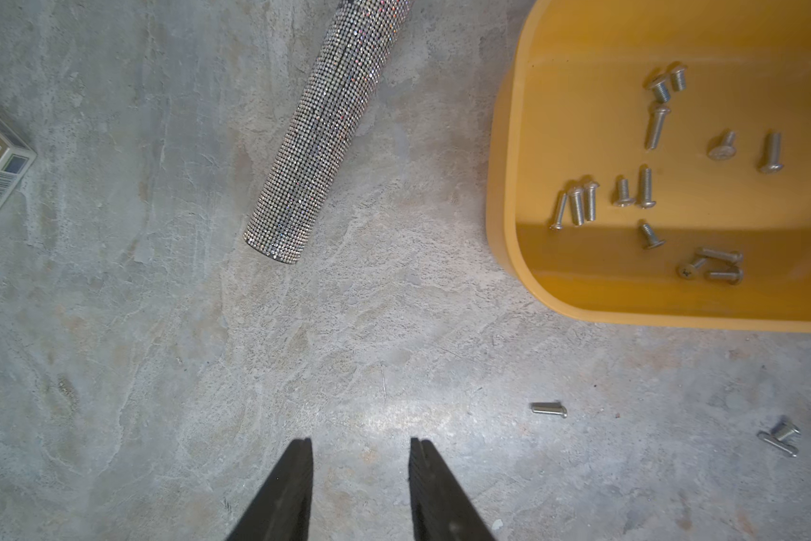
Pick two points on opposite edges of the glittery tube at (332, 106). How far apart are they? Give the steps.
Real size ≈ 3.5 cm
Opposite edges: (302, 93), (360, 119)
Apparent size = √((360 − 302)² + (119 − 93)²) = 64 px
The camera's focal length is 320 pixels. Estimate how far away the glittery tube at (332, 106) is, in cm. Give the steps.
Depth = focal length × real size / apparent size = 320 × 3.5 / 64 = 17.5 cm
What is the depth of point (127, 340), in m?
0.24
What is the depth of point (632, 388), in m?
0.23
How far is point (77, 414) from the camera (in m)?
0.25
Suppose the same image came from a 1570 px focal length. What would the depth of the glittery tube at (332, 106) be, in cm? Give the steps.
Depth = focal length × real size / apparent size = 1570 × 3.5 / 64 = 85.9 cm
